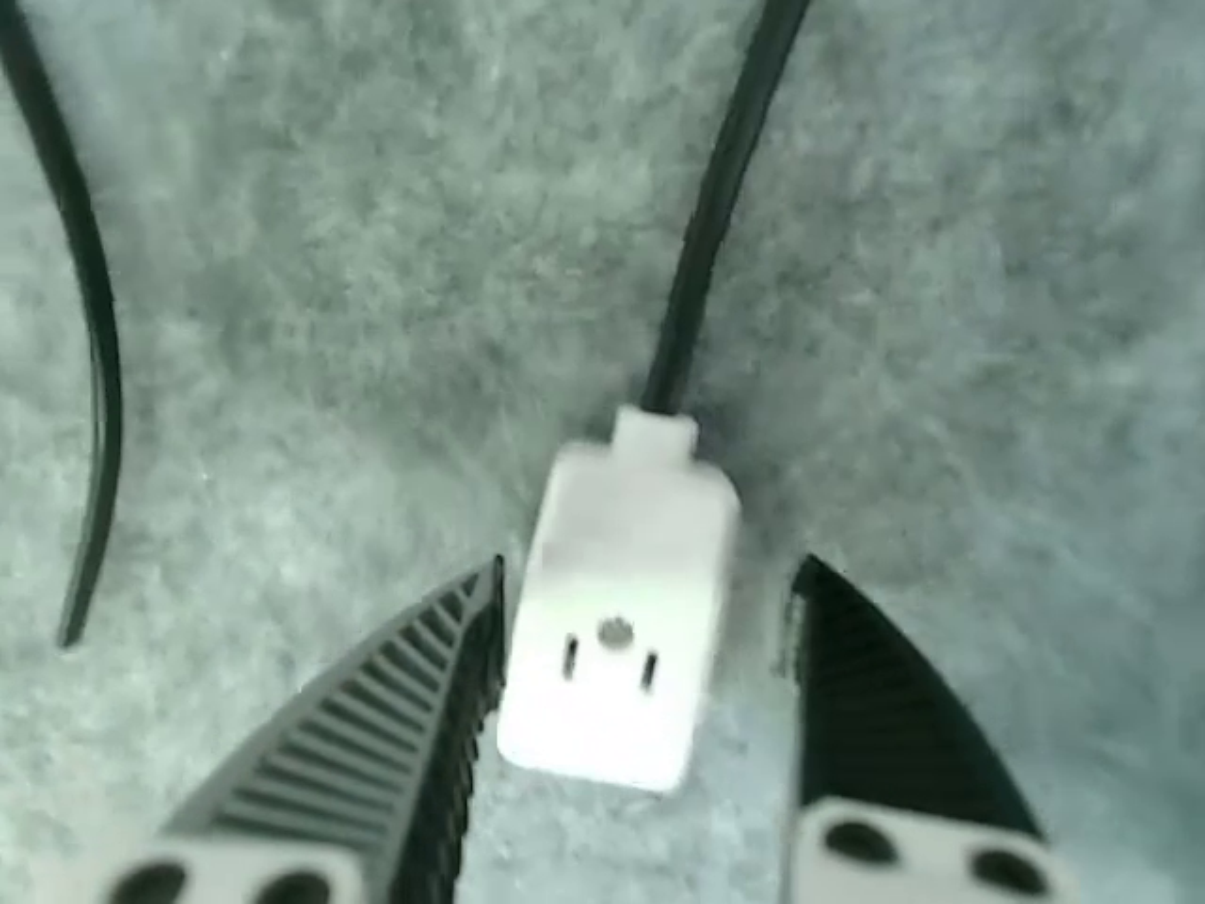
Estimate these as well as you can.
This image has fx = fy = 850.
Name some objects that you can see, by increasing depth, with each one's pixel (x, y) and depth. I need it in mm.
- black cable: [769, 49], 111 mm
- black cable: [21, 63], 127 mm
- white power outlet: [620, 611], 127 mm

